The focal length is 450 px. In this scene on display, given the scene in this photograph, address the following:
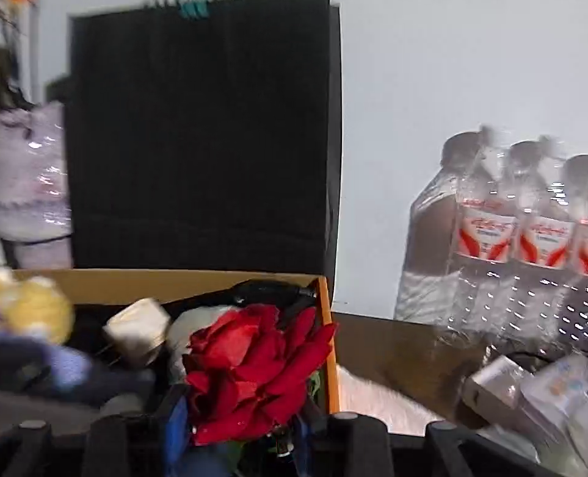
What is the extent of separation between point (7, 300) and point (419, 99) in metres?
0.399

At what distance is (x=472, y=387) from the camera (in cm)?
35.8

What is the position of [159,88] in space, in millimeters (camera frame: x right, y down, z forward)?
(-112, -132, 364)

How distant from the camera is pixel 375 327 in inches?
19.09

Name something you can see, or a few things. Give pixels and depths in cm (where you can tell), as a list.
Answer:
- red fabric rose (259, 367)
- brown wooden tabletop (384, 343): 46.3 cm
- tall black paper carrier bag (204, 129): 36.4 cm

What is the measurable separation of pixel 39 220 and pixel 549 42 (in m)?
0.544

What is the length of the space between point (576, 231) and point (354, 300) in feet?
0.844

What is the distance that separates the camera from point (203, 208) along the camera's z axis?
384 millimetres

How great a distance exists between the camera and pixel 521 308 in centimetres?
44.6

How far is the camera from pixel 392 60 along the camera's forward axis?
0.402 m

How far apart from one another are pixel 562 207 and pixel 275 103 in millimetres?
289

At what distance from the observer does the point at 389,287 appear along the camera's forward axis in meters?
0.495

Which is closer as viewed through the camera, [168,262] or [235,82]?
[235,82]

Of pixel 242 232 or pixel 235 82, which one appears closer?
pixel 235 82

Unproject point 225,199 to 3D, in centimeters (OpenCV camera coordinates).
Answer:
(-5.7, -3.3, 37.7)

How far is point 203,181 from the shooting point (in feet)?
1.239

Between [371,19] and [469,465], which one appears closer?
[469,465]

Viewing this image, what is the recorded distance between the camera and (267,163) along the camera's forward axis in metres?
0.355
